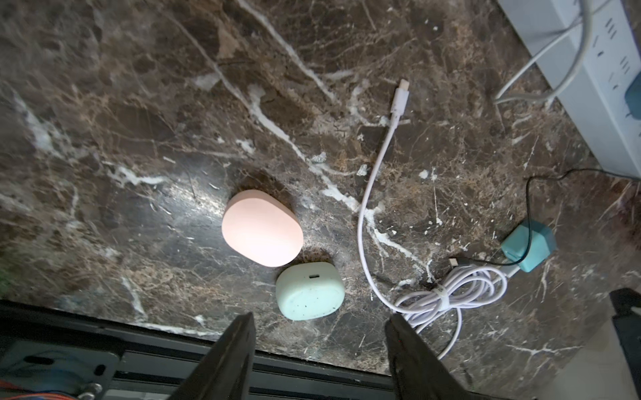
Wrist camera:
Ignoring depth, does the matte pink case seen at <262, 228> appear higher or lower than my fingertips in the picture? Higher
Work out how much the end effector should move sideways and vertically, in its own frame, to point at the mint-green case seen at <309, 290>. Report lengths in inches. 0.2 in left / 2.1 in down
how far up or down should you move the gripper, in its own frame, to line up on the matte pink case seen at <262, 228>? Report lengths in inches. 0.1 in up
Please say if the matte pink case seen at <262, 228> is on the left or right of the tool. Left
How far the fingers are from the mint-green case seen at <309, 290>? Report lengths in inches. ~3.3 in
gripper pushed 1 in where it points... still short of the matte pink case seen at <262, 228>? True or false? True
